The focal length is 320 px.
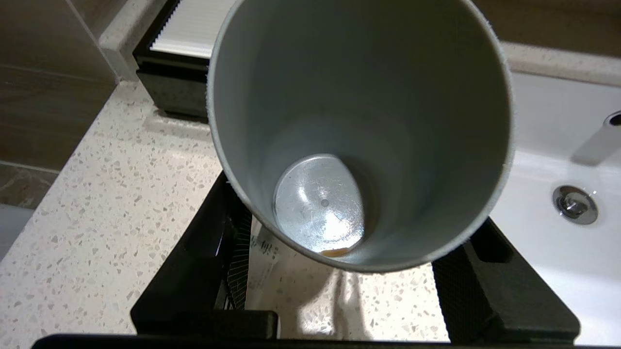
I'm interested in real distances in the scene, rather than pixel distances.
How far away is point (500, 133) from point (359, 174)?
8.8 cm

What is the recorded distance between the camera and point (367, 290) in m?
0.22

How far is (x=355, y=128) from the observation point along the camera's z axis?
139 millimetres

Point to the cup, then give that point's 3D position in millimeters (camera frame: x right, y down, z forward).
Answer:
[359,130], at (21, -22, 139)

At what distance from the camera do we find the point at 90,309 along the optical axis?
204 mm

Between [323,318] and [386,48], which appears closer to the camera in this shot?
[386,48]

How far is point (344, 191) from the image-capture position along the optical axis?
0.16m

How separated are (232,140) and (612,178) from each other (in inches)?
22.68

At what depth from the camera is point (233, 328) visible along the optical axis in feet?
0.21

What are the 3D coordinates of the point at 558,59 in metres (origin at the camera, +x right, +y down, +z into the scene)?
(0.276, -0.133, 0.346)

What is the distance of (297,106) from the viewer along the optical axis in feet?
0.41

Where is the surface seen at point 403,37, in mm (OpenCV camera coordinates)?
(27, -42, 92)

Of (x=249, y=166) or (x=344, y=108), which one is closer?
(x=249, y=166)

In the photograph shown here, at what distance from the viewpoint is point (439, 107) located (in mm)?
95

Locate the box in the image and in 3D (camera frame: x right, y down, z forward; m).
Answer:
[174,87], at (-0.105, -0.071, 0.240)

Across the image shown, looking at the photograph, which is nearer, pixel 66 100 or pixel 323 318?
pixel 323 318

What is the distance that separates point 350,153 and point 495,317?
10.0 centimetres

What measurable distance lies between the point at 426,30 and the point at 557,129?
43.9 cm

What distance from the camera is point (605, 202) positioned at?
16.93 inches
